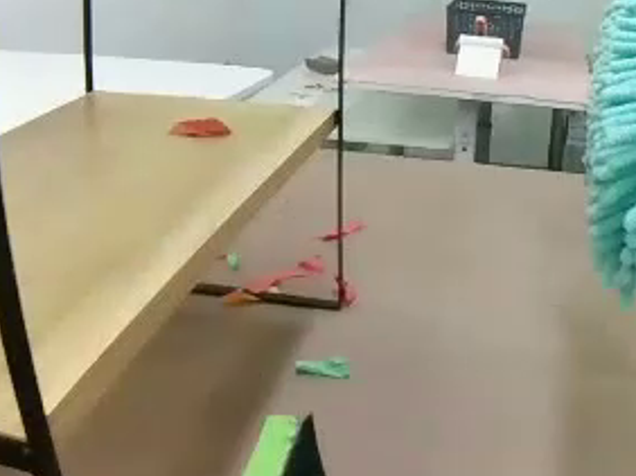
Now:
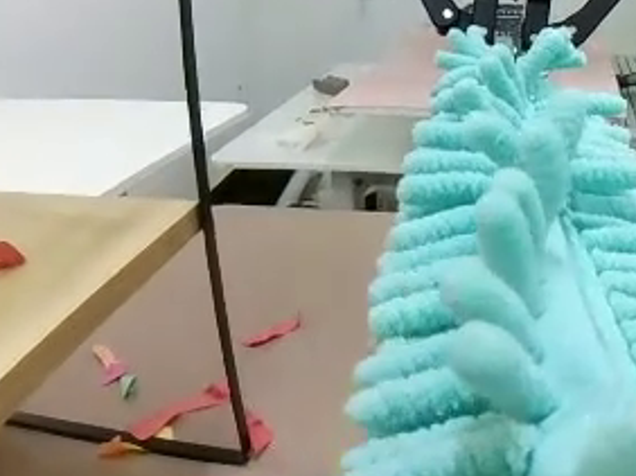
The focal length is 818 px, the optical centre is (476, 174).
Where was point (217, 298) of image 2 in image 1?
[340, 179]
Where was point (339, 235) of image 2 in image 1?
[385, 169]
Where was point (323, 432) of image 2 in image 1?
[394, 293]
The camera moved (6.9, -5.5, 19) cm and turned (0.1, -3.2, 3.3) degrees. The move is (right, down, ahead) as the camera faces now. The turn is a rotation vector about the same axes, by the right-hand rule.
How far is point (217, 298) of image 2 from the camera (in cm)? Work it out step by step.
In image 1: (340, 179)
Lens distortion: too large to triangulate
Depth by eye ~ 40.6 cm
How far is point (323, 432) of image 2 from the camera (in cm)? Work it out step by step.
In image 1: (394, 293)
Lens distortion: too large to triangulate
Depth by eye ~ 47.3 cm
